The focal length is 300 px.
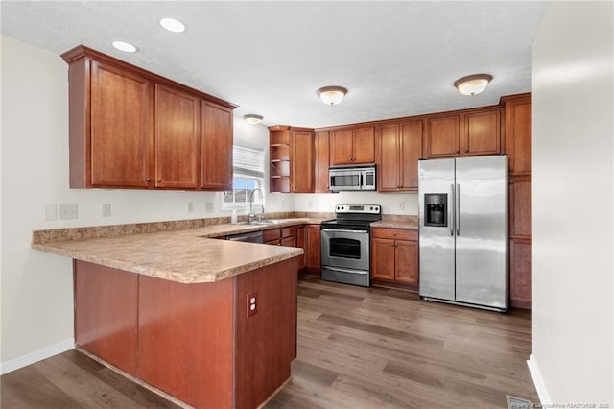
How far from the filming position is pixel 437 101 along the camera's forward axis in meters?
3.62

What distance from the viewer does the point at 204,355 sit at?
1.70 metres

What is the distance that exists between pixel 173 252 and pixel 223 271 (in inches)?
28.7

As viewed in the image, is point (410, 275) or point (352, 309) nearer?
point (352, 309)

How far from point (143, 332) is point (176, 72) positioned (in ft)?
7.31

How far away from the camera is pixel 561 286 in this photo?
5.21 feet

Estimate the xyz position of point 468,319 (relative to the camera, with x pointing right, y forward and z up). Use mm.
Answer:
(1730, 3172, -1227)

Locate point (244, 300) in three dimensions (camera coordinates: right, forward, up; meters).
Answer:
(-0.35, 1.66, -0.53)

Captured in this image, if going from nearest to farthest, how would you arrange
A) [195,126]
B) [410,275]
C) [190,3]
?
[190,3] → [195,126] → [410,275]

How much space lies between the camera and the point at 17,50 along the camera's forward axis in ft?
7.25

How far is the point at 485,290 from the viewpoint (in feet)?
11.2

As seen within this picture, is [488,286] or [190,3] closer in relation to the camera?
[190,3]

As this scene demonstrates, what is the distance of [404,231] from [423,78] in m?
2.02

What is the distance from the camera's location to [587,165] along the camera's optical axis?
4.19ft

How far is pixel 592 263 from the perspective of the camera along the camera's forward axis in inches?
48.4

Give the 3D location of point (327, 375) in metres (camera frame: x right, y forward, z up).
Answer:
(0.15, 2.14, -1.24)

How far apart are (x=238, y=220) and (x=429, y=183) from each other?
8.77 feet

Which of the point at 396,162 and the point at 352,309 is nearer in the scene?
the point at 352,309

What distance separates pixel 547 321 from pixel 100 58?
373 centimetres

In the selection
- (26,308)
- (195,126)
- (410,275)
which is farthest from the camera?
(410,275)

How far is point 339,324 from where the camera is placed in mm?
3027

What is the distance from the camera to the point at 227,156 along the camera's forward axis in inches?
143

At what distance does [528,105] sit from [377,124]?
187 centimetres
